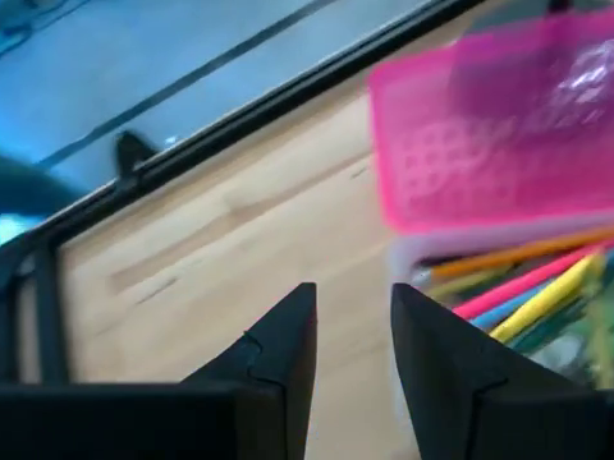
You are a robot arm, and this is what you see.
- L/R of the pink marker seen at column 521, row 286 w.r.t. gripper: Right
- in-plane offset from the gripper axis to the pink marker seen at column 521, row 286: Right: 12.5 centimeters, then down: 7.5 centimeters
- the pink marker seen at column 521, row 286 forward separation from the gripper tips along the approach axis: 15.6 centimeters
